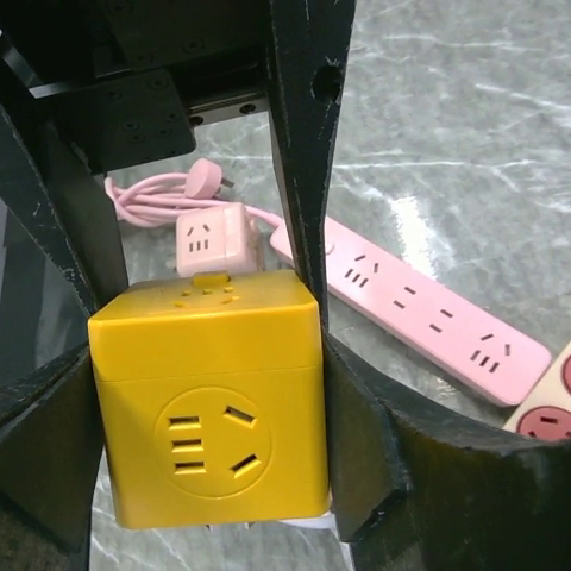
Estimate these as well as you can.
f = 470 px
For which would a laser rangefinder at the camera measure a longer light flight time: the pink power strip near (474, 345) or the yellow plug?
Answer: The pink power strip.
If the picture were gradually cropped from its left side, which of the pink power strip or the yellow plug would survive longer?
Answer: The pink power strip.
If the camera moved only as far as the yellow plug is away, would it still fall short of the pink power strip?
Answer: Yes.
Is the pink power strip's center x pixel coordinate less than the yellow plug's?
Answer: No.
